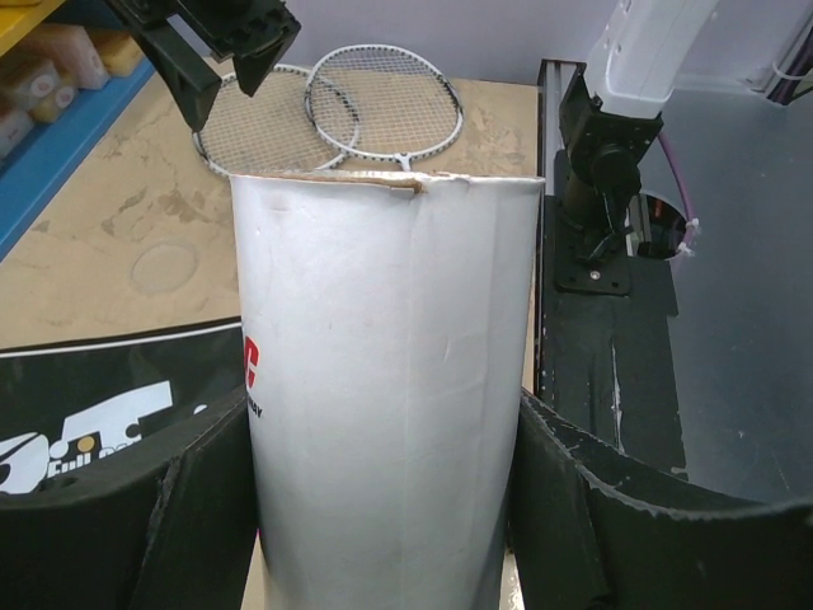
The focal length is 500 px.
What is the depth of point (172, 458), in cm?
8.4
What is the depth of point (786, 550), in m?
0.039
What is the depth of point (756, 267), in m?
0.483
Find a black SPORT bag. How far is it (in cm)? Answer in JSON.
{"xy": [90, 408], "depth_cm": 39.1}
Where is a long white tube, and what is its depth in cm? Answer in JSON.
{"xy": [380, 383], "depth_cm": 8.3}
